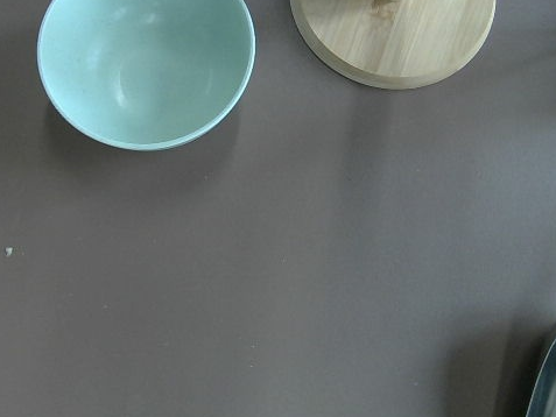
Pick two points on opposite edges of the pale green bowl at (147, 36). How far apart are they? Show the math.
Actual size ≈ 13.3 cm
Opposite edges: (37, 49), (254, 49)
Size in the image = 254 − 37 = 217 px
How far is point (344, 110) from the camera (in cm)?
38.3
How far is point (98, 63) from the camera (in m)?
0.373
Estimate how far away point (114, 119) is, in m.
0.363
